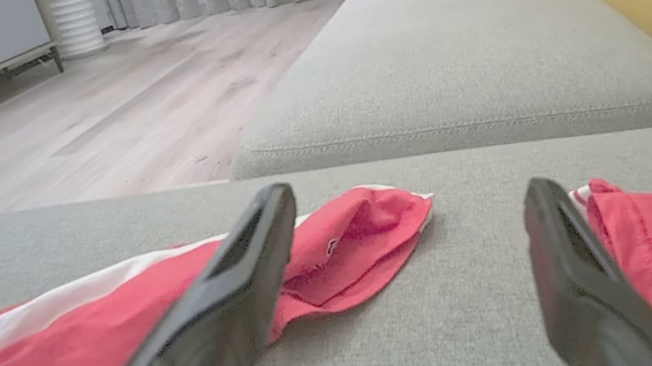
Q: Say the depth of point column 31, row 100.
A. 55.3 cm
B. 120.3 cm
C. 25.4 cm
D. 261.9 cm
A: D
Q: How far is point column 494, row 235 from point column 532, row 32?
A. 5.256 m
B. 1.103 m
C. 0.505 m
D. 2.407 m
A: C
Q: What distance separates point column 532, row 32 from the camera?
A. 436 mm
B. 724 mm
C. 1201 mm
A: B
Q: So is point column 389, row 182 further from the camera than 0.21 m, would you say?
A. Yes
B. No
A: A
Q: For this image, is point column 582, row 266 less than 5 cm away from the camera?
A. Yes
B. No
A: B
